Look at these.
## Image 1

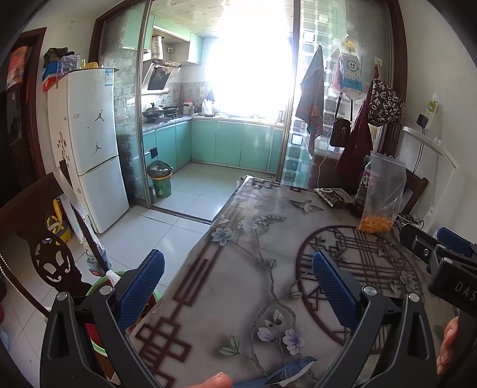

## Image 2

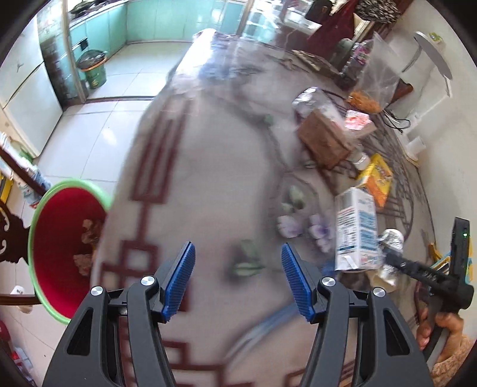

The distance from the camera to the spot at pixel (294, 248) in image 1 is 44.9 cm.
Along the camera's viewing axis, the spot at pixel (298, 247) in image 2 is 20.6 cm out.
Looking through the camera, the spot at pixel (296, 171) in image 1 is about 124.6 cm away.
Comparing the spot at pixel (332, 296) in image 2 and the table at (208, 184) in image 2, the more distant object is the table at (208, 184) in image 2.
